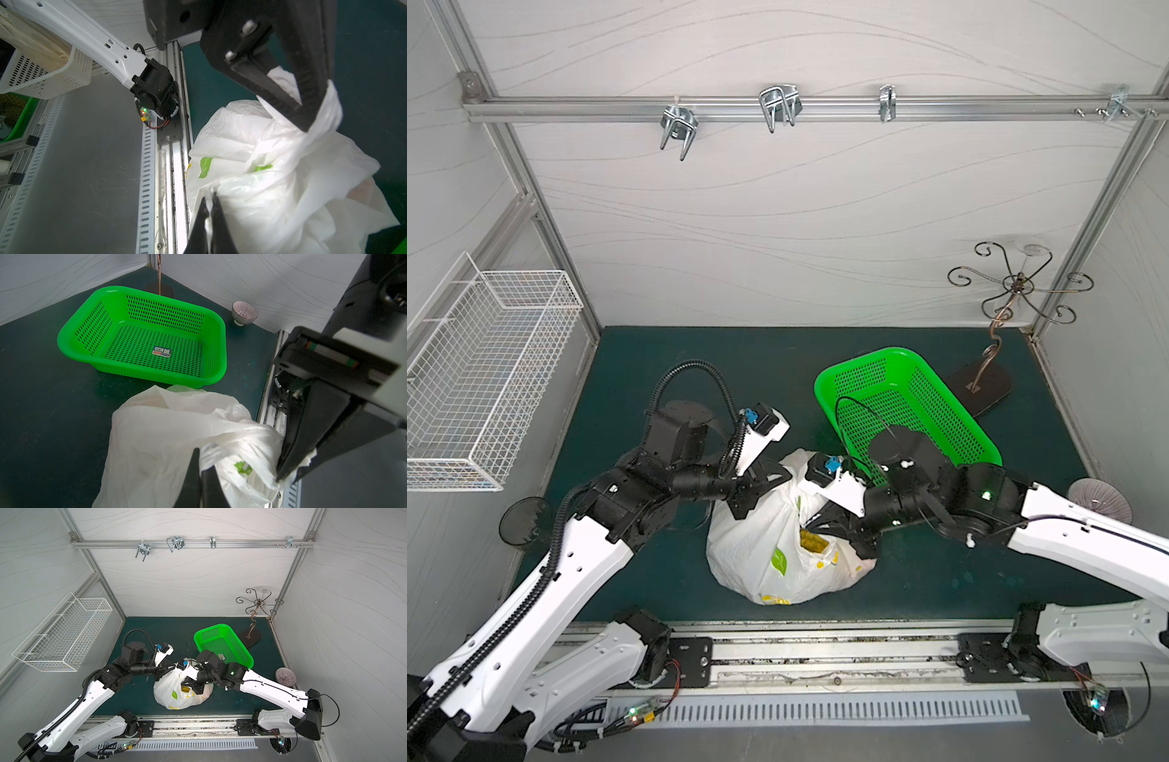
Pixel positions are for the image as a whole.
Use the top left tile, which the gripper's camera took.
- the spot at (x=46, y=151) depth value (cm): 46
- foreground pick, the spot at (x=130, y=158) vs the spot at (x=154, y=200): spot at (x=154, y=200)
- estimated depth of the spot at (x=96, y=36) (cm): 24
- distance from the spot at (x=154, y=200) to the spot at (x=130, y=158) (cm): 13
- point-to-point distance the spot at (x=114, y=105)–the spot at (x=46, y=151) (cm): 25
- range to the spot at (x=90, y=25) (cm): 24
